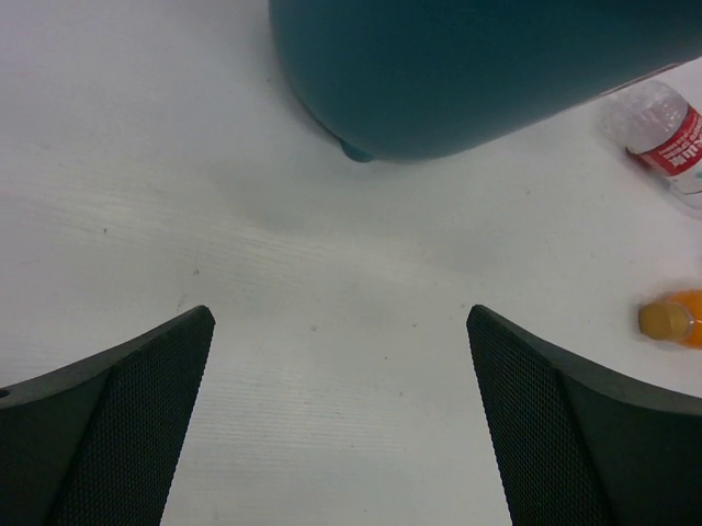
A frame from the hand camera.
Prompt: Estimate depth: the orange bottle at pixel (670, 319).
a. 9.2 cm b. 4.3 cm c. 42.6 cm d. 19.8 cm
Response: c. 42.6 cm

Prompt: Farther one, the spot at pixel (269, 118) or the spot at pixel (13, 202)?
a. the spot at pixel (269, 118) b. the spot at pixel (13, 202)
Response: a. the spot at pixel (269, 118)

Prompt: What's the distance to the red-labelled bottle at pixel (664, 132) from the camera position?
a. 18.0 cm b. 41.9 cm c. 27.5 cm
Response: b. 41.9 cm

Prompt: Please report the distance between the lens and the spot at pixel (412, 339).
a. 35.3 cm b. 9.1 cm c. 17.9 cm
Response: a. 35.3 cm

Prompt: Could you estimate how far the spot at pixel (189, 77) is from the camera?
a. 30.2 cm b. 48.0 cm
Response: a. 30.2 cm

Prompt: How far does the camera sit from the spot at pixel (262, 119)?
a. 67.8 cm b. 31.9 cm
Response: b. 31.9 cm

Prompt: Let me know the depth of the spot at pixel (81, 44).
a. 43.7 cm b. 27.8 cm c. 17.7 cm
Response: b. 27.8 cm

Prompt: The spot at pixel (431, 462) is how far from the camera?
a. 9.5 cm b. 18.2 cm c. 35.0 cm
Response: c. 35.0 cm

